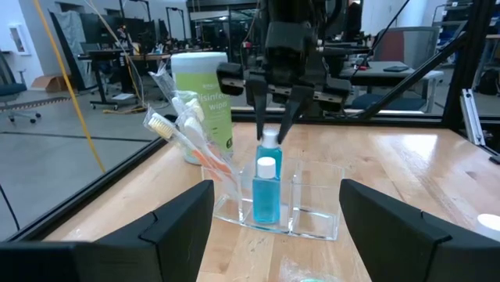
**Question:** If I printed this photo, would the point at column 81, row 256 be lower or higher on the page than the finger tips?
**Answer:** Lower.

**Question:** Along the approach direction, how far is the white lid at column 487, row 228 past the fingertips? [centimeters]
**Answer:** Approximately 7cm.

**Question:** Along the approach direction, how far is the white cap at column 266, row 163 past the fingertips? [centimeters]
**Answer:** Approximately 19cm.

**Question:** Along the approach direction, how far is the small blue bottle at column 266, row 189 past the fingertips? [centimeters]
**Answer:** Approximately 18cm.

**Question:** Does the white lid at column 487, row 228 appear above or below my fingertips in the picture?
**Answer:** Below.

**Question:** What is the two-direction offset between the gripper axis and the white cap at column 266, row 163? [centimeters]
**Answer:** Right by 1cm, then down by 7cm.

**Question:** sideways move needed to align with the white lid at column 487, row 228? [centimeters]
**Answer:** Right by 18cm.

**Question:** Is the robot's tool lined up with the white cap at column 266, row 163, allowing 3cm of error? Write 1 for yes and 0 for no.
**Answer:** 0

